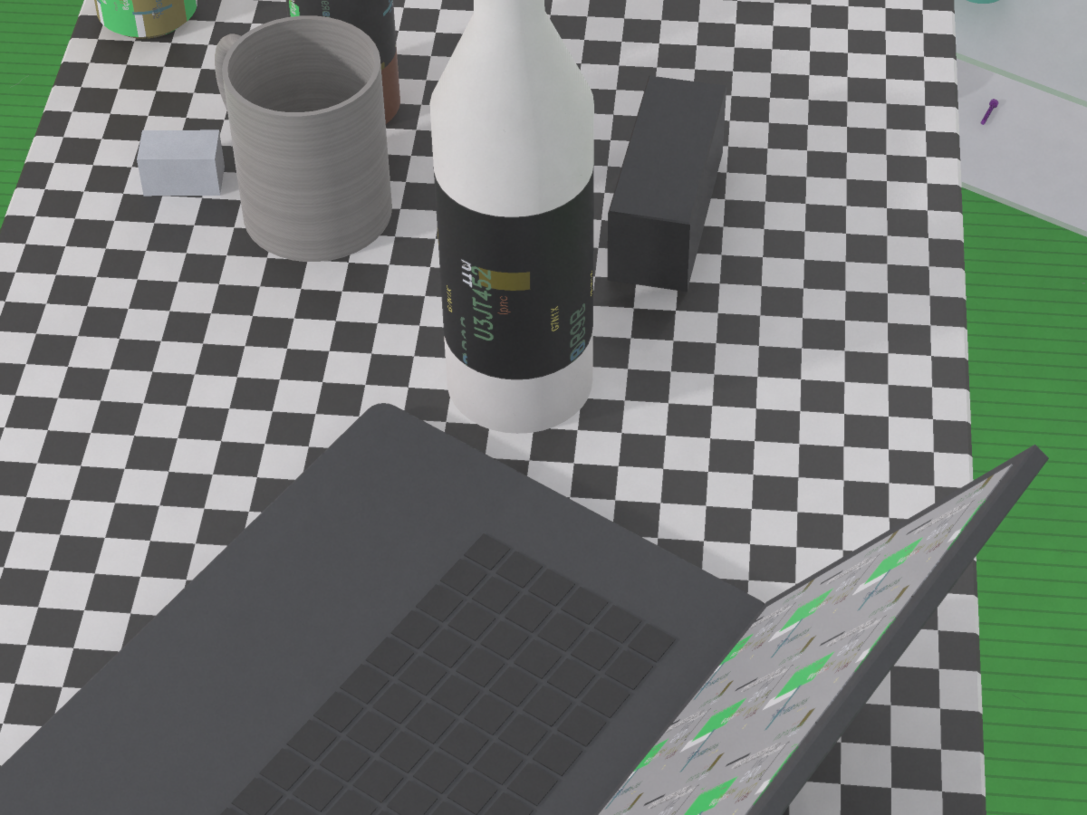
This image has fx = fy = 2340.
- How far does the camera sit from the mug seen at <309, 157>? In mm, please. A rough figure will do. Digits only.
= 1224
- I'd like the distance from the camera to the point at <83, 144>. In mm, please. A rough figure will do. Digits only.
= 1348
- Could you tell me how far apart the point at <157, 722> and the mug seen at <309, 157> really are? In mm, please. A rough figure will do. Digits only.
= 324
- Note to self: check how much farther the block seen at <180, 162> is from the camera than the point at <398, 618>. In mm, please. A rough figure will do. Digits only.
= 201
